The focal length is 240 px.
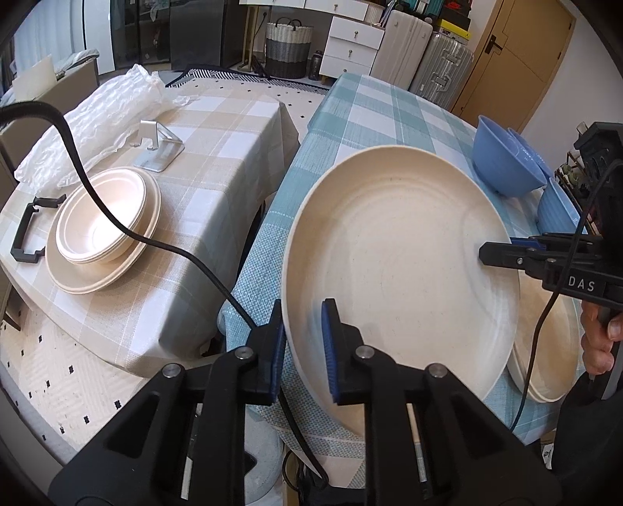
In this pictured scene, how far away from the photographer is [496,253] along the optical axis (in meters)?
0.151

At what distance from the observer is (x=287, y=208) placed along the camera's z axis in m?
0.208

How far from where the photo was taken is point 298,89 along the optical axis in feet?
4.801

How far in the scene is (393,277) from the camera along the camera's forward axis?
0.151 meters

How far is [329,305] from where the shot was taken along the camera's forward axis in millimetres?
111

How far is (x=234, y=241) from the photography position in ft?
1.312

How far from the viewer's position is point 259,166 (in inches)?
18.26

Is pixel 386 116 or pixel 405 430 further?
pixel 386 116

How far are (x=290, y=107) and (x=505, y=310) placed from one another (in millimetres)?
1465

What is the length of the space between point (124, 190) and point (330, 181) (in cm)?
25.7

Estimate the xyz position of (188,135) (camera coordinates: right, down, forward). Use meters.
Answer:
(-0.228, -0.206, 0.388)

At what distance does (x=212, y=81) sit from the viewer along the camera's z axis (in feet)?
4.591

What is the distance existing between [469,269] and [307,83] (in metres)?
1.883

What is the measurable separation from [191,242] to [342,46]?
1782 millimetres

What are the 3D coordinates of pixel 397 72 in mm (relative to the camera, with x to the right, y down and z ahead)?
(675, -1248, 1332)

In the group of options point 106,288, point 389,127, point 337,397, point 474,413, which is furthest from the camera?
point 389,127

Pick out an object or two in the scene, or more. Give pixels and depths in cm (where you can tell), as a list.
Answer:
- teal checked cloth [374,117]: 35.6 cm
- metal stand [158,144]
- blue bowl [502,160]: 25.8 cm
- black cable [133,235]
- beige checked cloth [218,156]: 36.9 cm

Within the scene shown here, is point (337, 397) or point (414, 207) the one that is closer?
point (337, 397)
